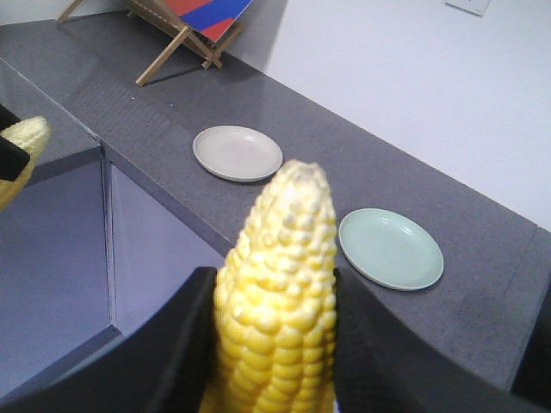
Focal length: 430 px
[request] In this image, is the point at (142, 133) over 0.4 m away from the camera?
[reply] yep
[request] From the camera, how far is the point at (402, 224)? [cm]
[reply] 86.0
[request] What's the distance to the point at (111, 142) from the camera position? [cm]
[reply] 90.8
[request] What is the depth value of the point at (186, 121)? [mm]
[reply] 1026
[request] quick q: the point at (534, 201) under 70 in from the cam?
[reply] yep
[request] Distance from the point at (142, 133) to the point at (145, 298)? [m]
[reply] 0.437
